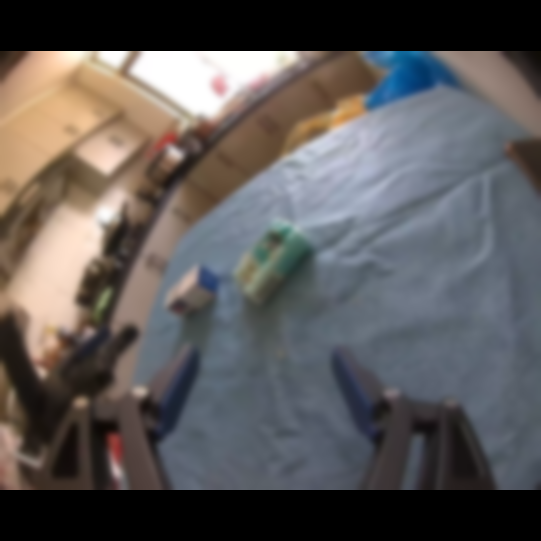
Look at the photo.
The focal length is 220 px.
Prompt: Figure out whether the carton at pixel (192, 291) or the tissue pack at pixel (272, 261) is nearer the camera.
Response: The tissue pack is the nearer one.

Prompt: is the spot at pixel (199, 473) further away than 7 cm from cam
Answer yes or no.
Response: Yes.

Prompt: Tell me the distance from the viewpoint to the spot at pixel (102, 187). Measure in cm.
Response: 127.3 cm or so.

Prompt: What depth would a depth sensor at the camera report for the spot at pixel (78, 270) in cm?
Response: Approximately 111.6 cm.

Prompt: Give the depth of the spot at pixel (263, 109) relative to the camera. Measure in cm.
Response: The camera is 106.1 cm from the spot at pixel (263, 109).

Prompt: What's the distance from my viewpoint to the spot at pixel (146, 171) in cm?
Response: I'd estimate 139.3 cm.

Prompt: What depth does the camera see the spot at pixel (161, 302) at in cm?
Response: Maybe 41.8 cm.

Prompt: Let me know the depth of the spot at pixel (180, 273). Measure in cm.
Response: It's 41.6 cm away.

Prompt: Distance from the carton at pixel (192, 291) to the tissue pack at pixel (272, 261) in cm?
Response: Around 12.4 cm, point to point.

